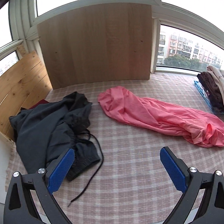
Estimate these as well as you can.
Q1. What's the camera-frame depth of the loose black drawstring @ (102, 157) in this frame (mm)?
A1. roughly 267 mm

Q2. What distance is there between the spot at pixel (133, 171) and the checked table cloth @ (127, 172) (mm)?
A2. roughly 15 mm

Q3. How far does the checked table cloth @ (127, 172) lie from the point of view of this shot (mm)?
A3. roughly 237 mm

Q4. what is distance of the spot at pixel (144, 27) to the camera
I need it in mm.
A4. roughly 341 mm

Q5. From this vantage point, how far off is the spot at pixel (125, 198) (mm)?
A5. roughly 189 mm

